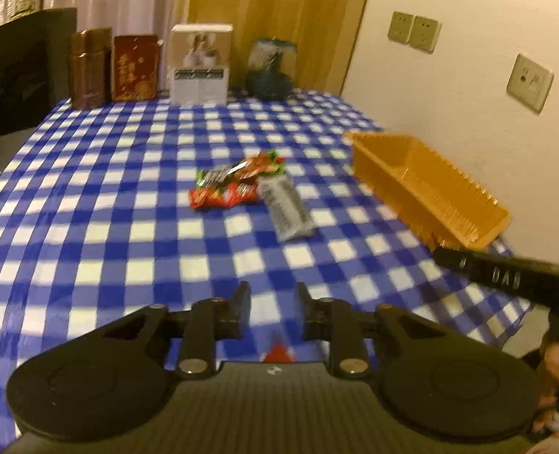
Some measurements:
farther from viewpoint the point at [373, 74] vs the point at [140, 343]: the point at [373, 74]
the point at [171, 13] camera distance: 101.3 cm
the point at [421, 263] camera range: 31.3 cm
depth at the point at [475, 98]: 40.3 cm
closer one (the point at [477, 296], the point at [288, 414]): the point at [288, 414]
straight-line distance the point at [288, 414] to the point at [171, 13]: 159.7 cm
